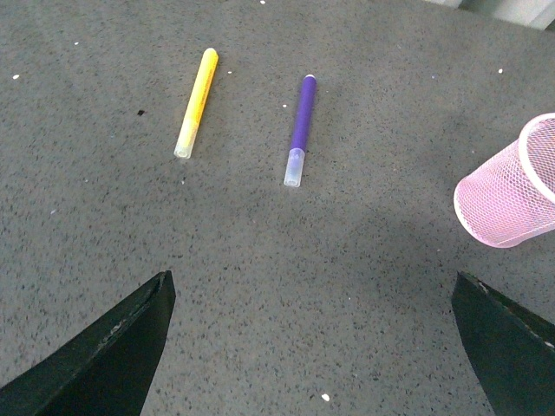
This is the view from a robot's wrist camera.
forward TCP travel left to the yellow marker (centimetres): 25.6
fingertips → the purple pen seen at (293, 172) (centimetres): 22.9
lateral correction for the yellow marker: left
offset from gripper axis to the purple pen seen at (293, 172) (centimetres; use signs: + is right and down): 0.6, 6.0
